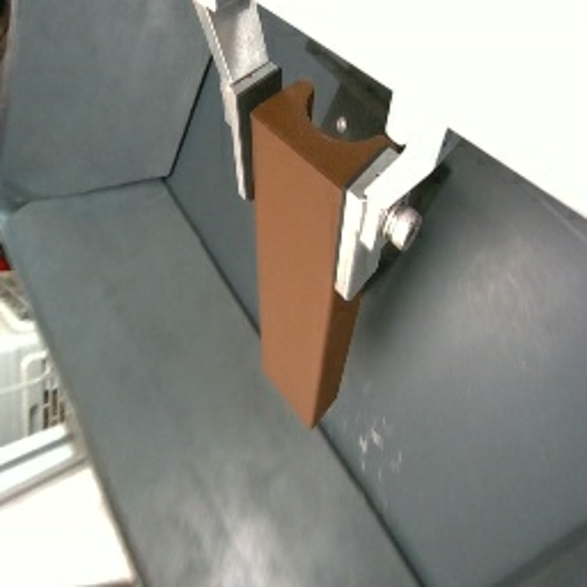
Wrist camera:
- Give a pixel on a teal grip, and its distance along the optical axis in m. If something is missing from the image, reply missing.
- missing
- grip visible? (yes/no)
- Yes
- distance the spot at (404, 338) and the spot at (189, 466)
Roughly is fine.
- Close to 0.24 meters.
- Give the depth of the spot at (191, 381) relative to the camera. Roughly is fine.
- It's 0.40 meters away.
